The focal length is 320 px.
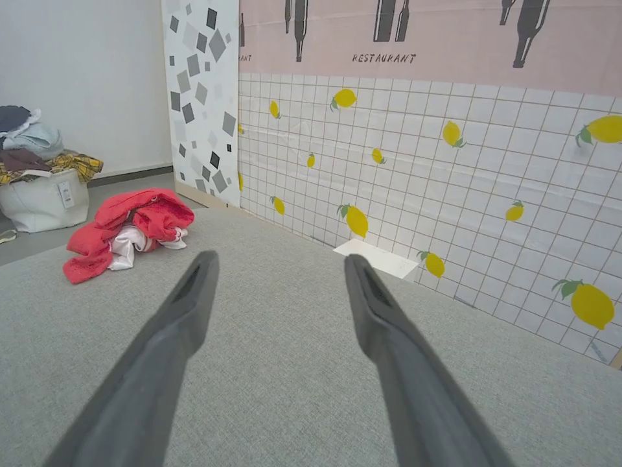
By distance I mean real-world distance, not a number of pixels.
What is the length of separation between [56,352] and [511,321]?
962 millimetres

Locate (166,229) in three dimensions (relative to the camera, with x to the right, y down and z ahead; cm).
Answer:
(-20.2, -0.5, 42.9)

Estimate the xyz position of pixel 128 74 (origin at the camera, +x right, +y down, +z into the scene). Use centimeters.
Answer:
(-100.8, -88.5, 164.4)

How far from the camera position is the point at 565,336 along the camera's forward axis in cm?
80.2

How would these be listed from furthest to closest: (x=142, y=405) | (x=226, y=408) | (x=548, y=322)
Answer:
(x=548, y=322)
(x=226, y=408)
(x=142, y=405)

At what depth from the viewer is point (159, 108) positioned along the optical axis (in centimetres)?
183.9

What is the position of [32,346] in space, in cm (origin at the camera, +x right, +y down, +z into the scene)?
(-27.8, 11.4, 28.2)

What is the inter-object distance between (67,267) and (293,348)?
315mm

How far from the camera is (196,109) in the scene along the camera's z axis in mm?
1365

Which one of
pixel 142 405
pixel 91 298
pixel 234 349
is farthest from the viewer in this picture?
pixel 91 298

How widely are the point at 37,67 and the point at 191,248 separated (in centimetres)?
162.9

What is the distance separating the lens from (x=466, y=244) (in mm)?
877

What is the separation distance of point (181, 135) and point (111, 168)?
613 millimetres

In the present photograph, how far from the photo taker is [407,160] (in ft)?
2.95

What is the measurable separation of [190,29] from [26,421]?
1.44 metres

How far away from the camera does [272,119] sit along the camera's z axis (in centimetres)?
113.2

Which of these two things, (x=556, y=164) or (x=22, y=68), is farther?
(x=22, y=68)

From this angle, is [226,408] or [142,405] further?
[226,408]

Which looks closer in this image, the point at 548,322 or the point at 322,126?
the point at 548,322

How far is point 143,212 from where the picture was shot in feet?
1.41

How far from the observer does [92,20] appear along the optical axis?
4.670 ft

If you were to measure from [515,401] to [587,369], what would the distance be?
0.11 m

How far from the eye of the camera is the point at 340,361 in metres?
0.30
